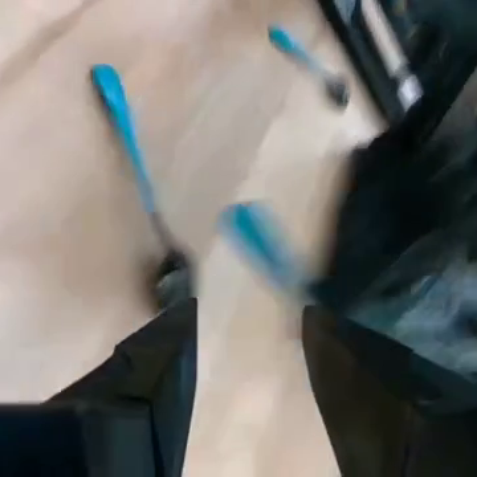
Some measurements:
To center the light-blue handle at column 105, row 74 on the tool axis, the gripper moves 0.084 m left and 0.059 m up.
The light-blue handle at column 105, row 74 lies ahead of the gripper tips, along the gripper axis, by 0.217 m.
